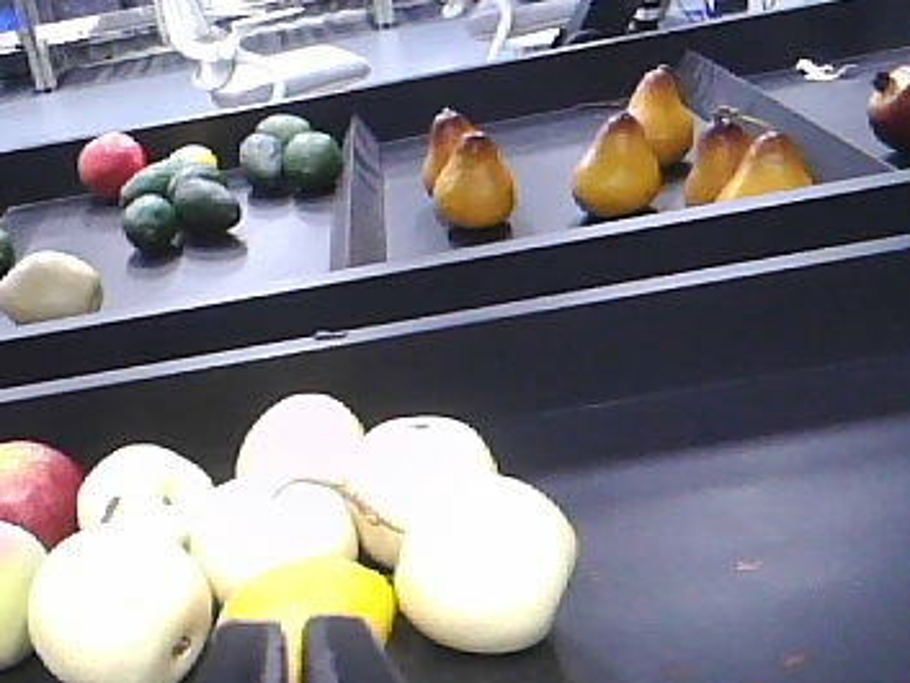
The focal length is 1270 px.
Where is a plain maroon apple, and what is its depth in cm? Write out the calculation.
Location: (114, 155)
Opposite edges: (86, 188), (130, 137)
Size in the image = √((130 − 86)² + (188 − 137)²) = 67 px
Actual size ≈ 8.0 cm
Depth = focal length × actual size / size in the image = 1270 × 8.0 / 67 = 151.6 cm
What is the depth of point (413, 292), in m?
0.90
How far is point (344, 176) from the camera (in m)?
1.30
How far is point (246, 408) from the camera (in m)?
0.81
